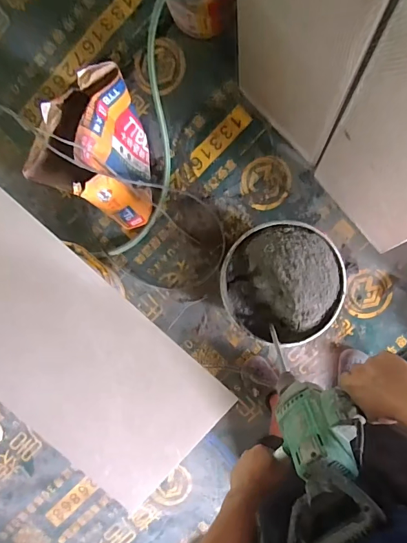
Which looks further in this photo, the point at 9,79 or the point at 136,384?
the point at 9,79

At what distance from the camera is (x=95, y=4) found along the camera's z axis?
1.45 m

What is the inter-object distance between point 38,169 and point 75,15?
55.6 centimetres

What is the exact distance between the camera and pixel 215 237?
132.7 centimetres

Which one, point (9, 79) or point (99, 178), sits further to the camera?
point (9, 79)

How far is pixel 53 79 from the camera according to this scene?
147.5cm

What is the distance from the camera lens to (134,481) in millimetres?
1007

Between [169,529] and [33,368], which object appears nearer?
[33,368]

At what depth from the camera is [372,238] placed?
1217 millimetres

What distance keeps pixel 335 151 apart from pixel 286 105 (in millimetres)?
208

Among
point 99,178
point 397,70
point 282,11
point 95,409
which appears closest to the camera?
point 397,70

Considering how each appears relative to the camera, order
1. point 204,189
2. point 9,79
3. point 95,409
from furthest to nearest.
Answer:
point 9,79
point 204,189
point 95,409

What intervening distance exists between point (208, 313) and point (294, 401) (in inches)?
29.83

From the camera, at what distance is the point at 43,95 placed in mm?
1473

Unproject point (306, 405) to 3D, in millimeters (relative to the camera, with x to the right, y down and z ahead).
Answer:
(163, 214, 568)

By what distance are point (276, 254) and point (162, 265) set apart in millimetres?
533

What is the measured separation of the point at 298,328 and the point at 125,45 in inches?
41.67

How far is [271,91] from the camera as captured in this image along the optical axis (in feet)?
3.93

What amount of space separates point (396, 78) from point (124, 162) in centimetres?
78.4

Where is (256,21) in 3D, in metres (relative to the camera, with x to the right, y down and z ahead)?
(0.135, -0.547, 1.025)

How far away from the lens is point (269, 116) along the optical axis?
4.261 ft

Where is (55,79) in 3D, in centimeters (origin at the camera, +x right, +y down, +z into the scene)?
(-45.6, -57.6, 147.4)

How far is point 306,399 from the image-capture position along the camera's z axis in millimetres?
580
